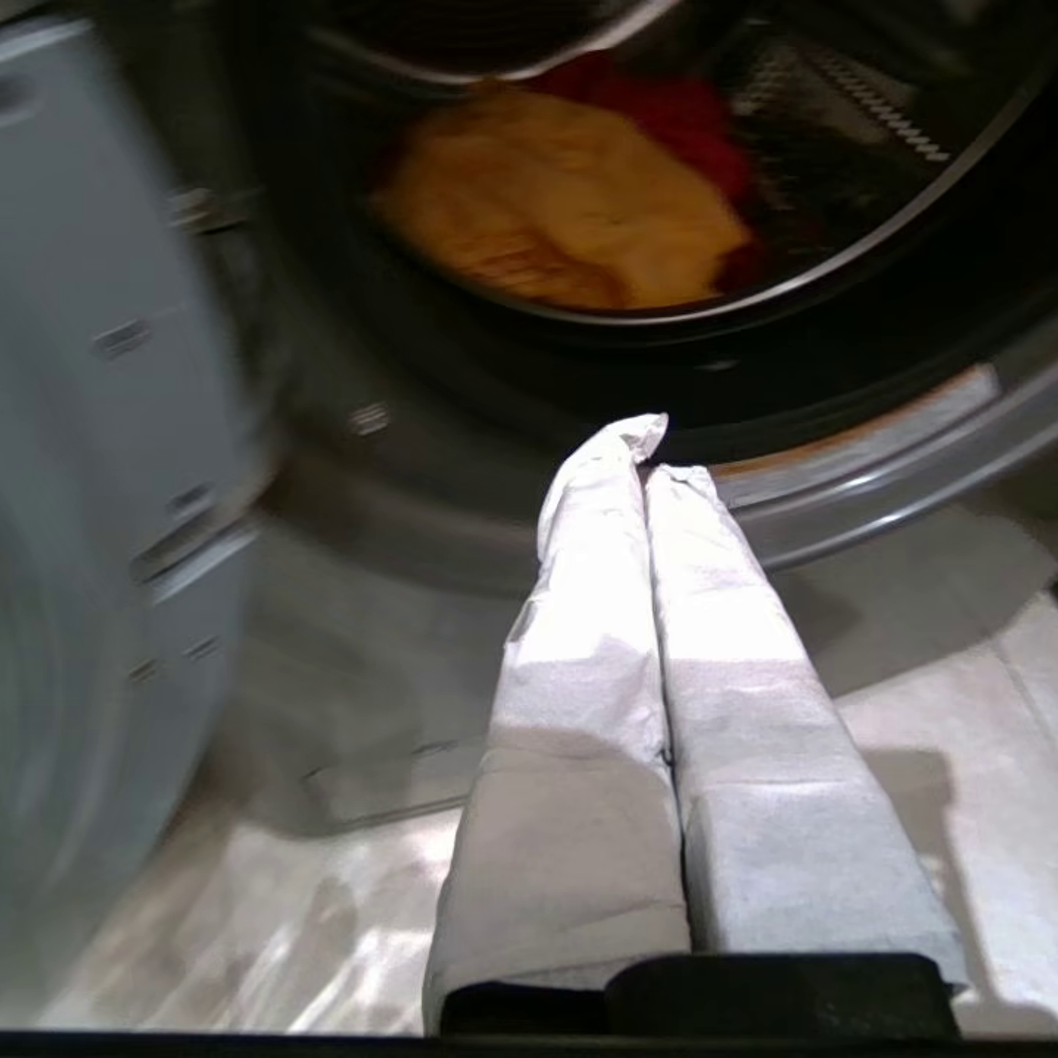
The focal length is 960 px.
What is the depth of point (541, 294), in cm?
64.3
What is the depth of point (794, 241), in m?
0.67
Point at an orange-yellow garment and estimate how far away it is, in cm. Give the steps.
Pixel: (535, 193)
Edge pixels: (406, 144), (721, 262)
Span in pixels = √((721 − 406)² + (262 − 144)²) = 336 px
True span ≈ 22.5 cm
Depth = focal length × true span / span in pixels = 960 × 22.5 / 336 = 64.3 cm
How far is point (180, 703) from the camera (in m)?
0.31
